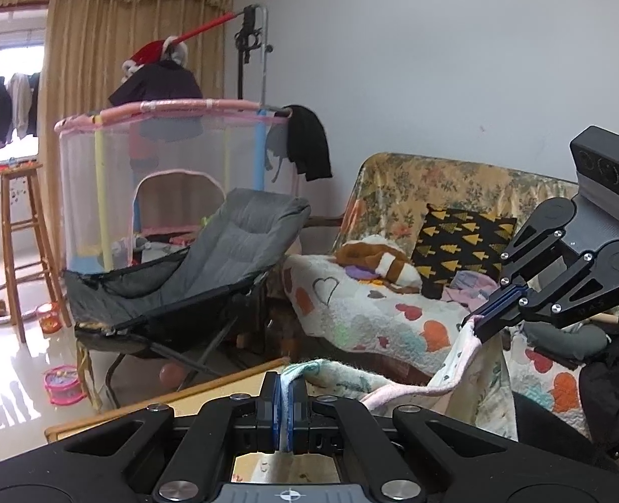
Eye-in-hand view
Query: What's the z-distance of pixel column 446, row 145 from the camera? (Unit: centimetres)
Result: 172.4 centimetres
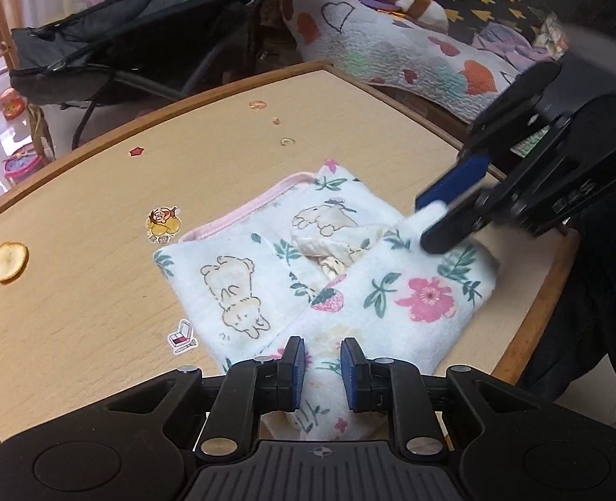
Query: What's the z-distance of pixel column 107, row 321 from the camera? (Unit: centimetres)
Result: 18.6 centimetres
